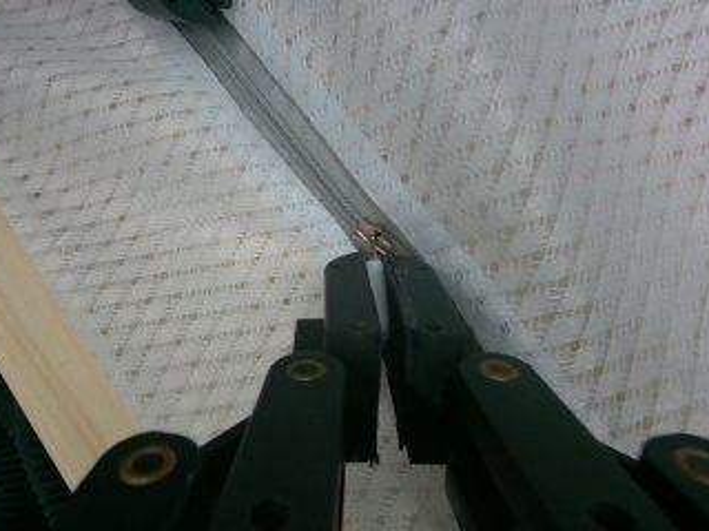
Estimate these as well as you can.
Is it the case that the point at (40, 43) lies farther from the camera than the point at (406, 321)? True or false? True
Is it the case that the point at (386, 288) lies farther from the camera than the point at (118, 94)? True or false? False
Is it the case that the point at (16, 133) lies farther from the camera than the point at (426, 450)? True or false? True
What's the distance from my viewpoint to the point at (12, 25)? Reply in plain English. Roughly 14.0cm from the viewpoint.
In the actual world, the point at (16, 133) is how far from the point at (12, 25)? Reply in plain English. It comes to 3.5cm.
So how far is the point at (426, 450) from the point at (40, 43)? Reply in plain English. It's about 15.4cm.
